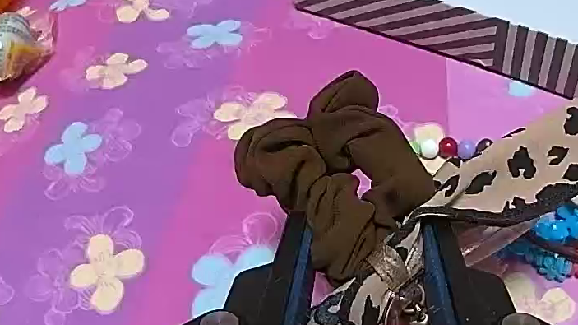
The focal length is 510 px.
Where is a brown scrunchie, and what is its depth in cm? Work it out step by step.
Position in the image: (328, 162)
Edge pixels: (287, 213), (405, 137)
Size in the image = √((405 - 287)² + (213 - 137)²) = 140 px
Physical size ≈ 3.7 cm
Depth = focal length · physical size / size in the image = 510 · 3.7 / 140 = 13.5 cm
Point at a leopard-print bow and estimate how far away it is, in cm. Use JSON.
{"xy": [525, 166], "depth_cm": 12.4}
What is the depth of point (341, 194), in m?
0.127
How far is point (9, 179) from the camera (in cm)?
24.0
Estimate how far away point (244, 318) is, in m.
0.078
